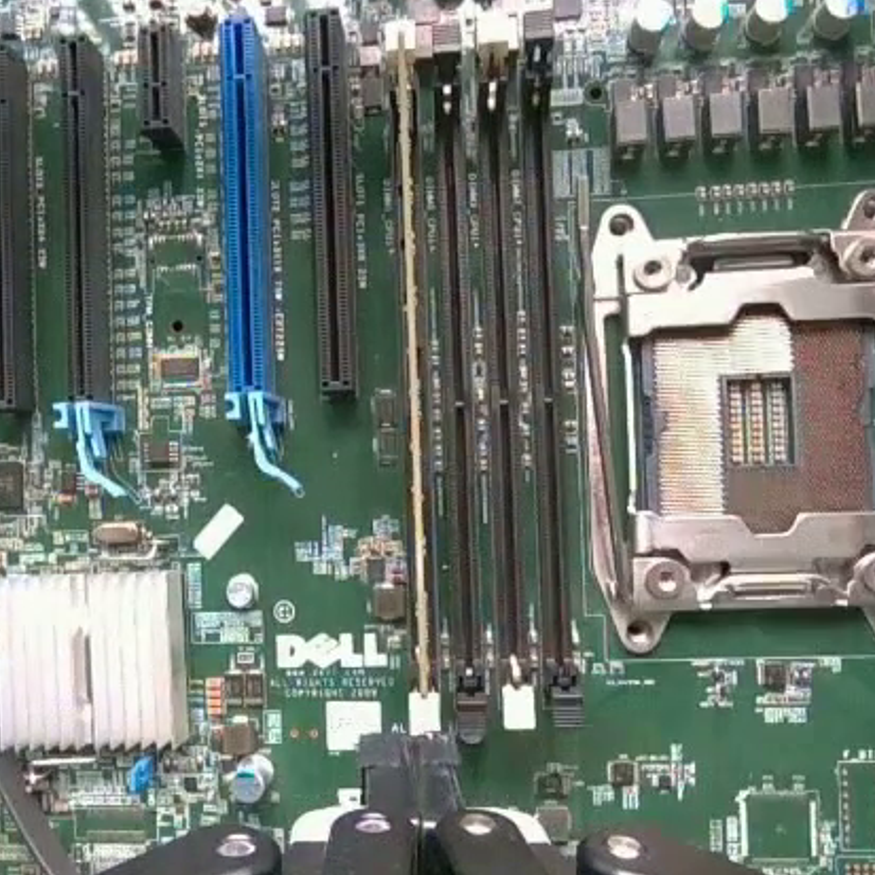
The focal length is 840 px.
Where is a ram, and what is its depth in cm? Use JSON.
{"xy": [412, 363], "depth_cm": 19.3}
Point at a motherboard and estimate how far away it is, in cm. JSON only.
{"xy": [693, 721], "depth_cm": 19.0}
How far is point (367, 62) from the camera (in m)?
0.199
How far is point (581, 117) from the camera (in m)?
0.195
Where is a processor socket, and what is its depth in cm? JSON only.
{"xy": [761, 414], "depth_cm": 18.7}
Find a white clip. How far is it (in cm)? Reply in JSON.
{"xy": [420, 708], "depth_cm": 18.3}
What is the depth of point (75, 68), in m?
0.202
